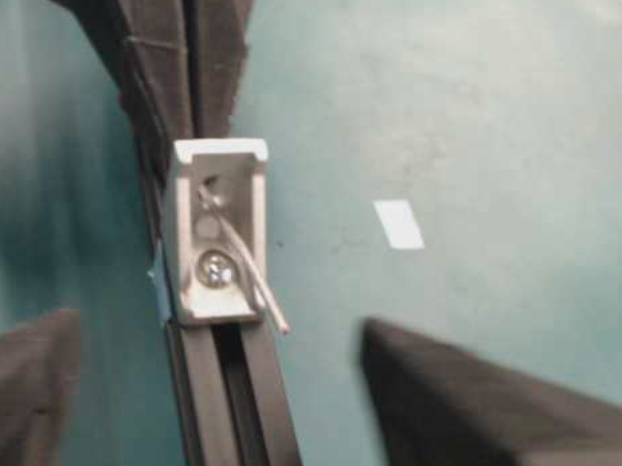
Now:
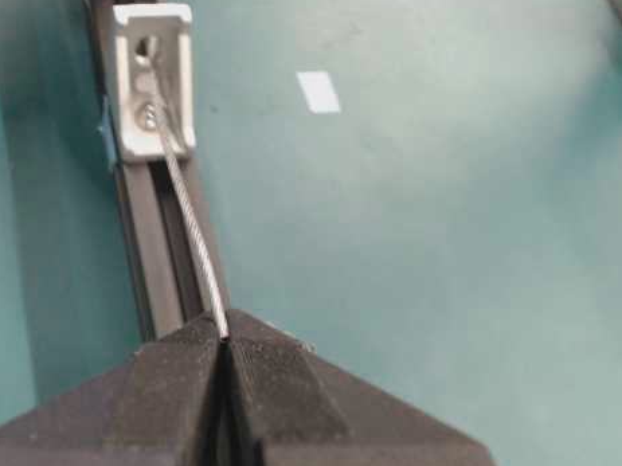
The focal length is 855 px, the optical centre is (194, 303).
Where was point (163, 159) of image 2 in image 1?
[229, 322]
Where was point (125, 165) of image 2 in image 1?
[183, 329]
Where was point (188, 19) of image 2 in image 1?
[264, 157]
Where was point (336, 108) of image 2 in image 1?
[420, 243]
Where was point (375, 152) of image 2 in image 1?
[468, 296]
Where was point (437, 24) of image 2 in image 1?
[529, 146]
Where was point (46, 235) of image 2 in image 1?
[82, 399]
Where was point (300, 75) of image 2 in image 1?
[377, 205]
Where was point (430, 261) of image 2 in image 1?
hidden
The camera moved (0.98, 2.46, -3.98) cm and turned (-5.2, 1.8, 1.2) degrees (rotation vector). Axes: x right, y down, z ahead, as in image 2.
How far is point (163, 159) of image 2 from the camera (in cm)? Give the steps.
Match in image 1: (229, 322)
Lens distortion: small
With the camera's turn undone = (229, 322) rotated by (5.2, -1.8, -1.2) degrees = (202, 244)
Parallax in y = 244 - 159 = 85 px
Pixels from centre = 244 - 303 = -59 px
Depth = (focal length * move down - pixels from centre * move ahead) / parallax = (855 * 2.46 - (-59) * (-3.98)) / 85 = (2103.3 - 234.82) / 85 = 1868.48 / 85 = 22.0 cm
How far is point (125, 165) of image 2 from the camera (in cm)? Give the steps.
Match in image 1: (183, 329)
Lens distortion: small
With the camera's turn undone = (183, 329) rotated by (5.2, -1.8, -1.2) degrees = (156, 252)
Parallax in y = 252 - 165 = 87 px
Pixels from centre = 252 - 303 = -51 px
Depth = (focal length * move down - pixels from centre * move ahead) / parallax = (855 * 2.46 - (-51) * (-3.98)) / 87 = (2103.3 - 202.98) / 87 = 1900.32 / 87 = 21.8 cm
